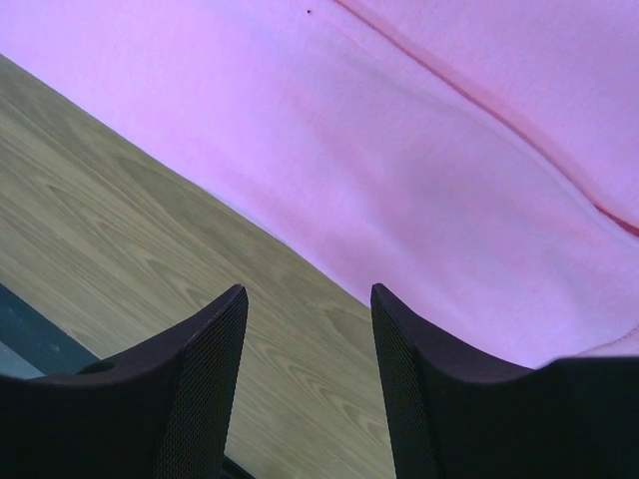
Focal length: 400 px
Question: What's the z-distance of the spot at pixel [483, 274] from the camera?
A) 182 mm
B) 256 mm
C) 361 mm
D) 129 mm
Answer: A) 182 mm

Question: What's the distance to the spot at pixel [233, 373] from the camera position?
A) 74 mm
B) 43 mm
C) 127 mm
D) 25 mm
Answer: C) 127 mm

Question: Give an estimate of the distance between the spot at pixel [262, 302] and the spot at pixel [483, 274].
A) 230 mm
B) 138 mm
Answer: B) 138 mm

